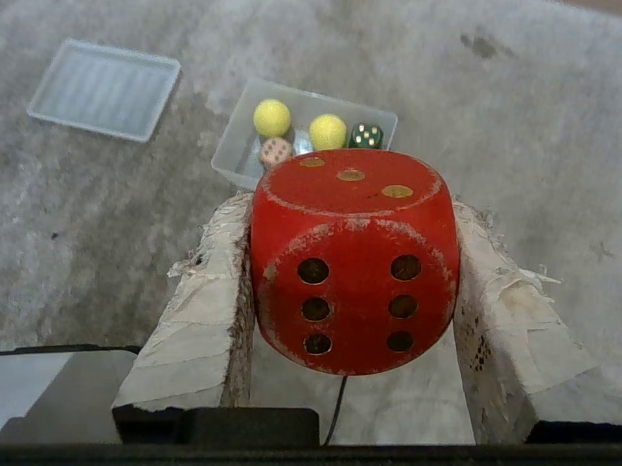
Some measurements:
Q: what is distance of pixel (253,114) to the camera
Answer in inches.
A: Pixel (253,114) sits about 29.6 inches away.
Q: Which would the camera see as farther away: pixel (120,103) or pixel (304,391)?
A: It would be pixel (120,103).
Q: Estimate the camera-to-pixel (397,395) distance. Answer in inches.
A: The camera is 23.9 inches from pixel (397,395).
